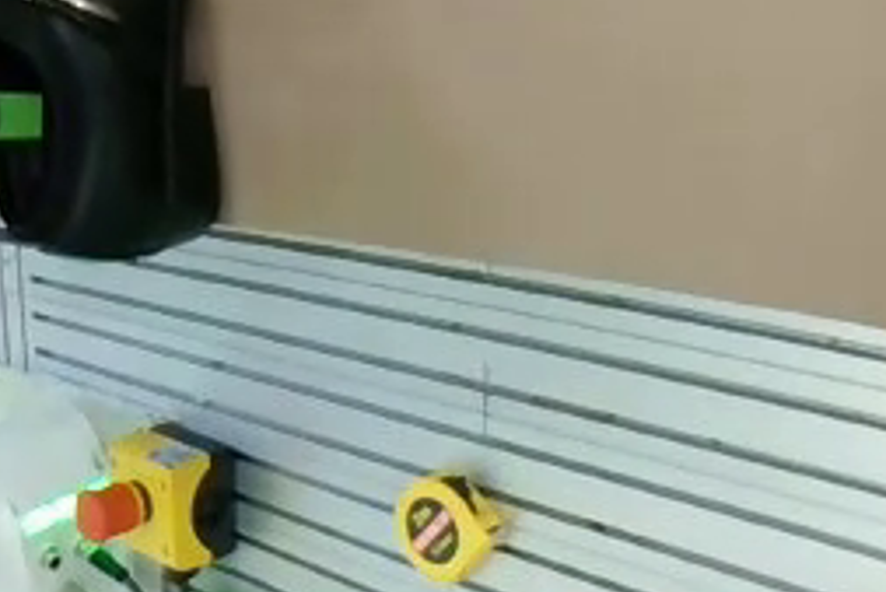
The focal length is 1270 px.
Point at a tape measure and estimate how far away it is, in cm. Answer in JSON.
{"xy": [446, 520], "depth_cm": 70.6}
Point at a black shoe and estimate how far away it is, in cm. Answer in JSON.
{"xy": [71, 19], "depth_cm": 52.8}
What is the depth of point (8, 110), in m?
0.56
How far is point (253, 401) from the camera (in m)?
0.84
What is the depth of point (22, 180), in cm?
57.7
